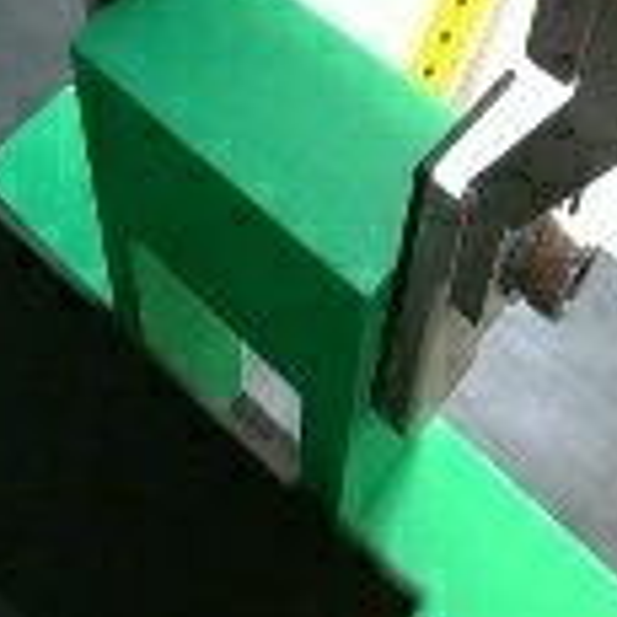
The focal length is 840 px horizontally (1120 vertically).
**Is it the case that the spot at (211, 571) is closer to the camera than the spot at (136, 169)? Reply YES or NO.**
YES

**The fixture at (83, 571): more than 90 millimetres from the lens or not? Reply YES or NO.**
YES

